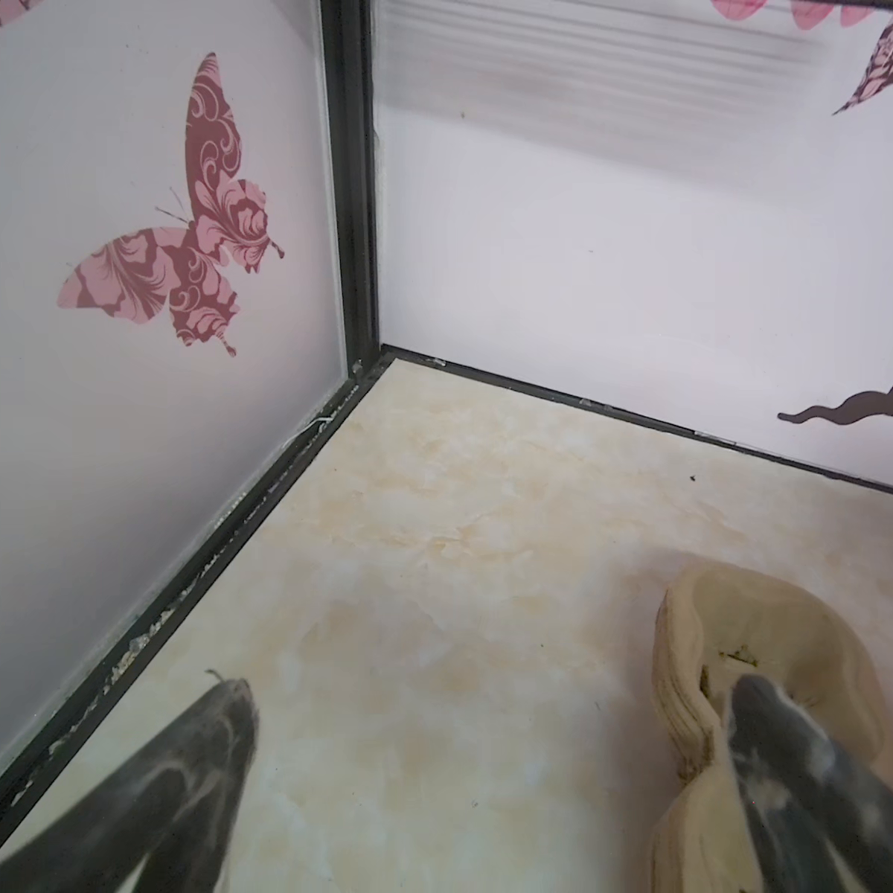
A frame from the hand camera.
Measured along the approach axis, the fingertips are short of the cup carrier located at (761, 619) by 151 mm.
